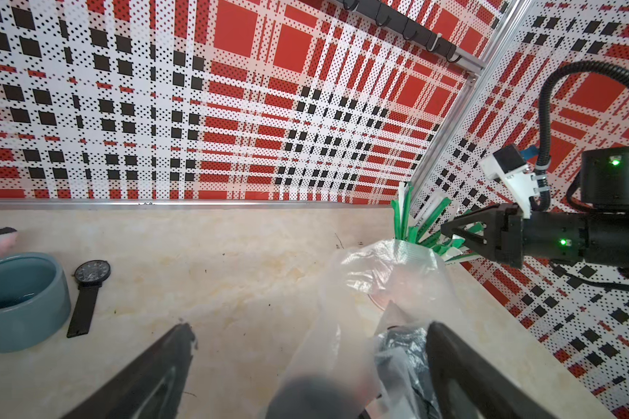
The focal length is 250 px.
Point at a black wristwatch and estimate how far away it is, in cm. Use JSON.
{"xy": [93, 272], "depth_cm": 36.1}
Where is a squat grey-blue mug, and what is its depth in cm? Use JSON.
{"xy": [17, 284], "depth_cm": 28.7}
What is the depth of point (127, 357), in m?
0.301
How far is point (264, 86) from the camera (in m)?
0.522
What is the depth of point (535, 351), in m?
0.520
